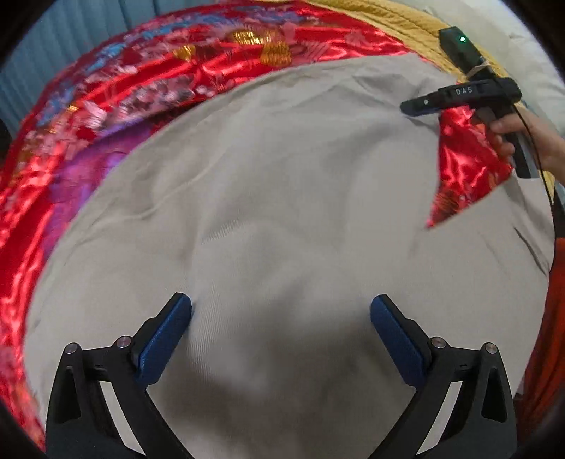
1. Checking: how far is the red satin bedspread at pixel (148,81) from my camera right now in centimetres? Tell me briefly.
The camera is 19.7 centimetres from the red satin bedspread at pixel (148,81).
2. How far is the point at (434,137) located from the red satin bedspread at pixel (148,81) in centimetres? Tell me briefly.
About 36.7 centimetres, straight-line.
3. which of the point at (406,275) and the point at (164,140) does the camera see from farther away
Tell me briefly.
The point at (164,140), it's more distant.
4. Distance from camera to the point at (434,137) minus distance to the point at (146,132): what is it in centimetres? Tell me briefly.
I'd say 2.6 centimetres.
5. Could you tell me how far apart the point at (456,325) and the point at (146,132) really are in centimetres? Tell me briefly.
I'd say 31.8 centimetres.
